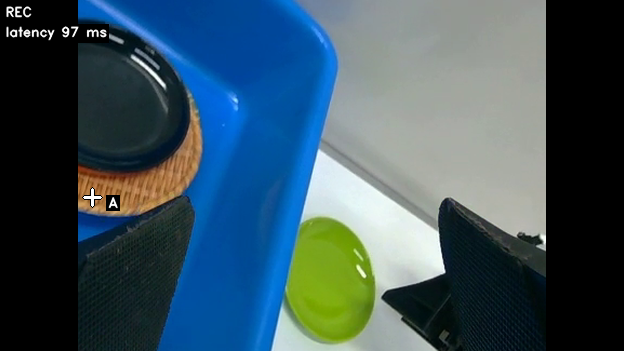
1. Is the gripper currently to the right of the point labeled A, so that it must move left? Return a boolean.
true
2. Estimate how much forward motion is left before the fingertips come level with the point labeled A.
4.2 inches
